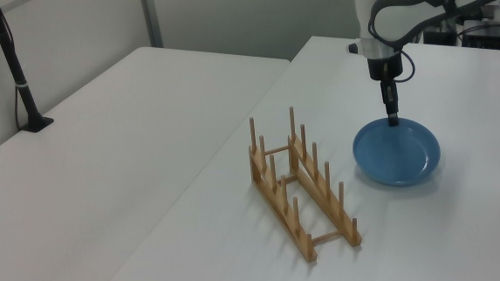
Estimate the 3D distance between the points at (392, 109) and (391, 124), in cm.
5.4
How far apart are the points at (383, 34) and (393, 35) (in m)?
0.021
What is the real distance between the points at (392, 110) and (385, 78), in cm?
8.1
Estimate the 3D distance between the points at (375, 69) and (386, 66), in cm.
2.5
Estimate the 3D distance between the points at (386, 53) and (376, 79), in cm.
6.9
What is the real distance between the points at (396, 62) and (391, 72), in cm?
2.5
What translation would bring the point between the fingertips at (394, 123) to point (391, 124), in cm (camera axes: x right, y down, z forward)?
-1.0, 0.3, -0.9
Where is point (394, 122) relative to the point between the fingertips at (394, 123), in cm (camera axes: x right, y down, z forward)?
-0.4, 0.0, -1.8
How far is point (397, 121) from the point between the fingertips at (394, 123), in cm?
2.1
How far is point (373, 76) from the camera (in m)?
1.208
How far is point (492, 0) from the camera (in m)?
0.921
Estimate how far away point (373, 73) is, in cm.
120.3
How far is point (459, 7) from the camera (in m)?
0.945
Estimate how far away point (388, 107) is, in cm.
121.4
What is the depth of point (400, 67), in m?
1.190
